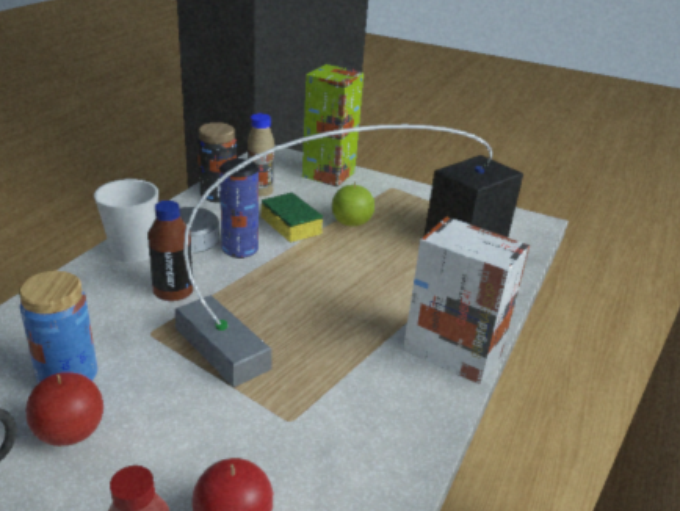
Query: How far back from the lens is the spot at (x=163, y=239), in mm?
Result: About 820 millimetres
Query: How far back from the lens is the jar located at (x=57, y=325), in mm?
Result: About 660 millimetres
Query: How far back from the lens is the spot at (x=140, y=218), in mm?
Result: About 897 millimetres
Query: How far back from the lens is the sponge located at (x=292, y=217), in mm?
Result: About 1009 millimetres
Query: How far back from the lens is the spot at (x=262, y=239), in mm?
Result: About 1014 millimetres
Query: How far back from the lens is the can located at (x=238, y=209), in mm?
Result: About 917 millimetres
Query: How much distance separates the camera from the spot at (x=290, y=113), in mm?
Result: About 2121 millimetres
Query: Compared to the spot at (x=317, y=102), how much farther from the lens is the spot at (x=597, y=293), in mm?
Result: About 1388 millimetres
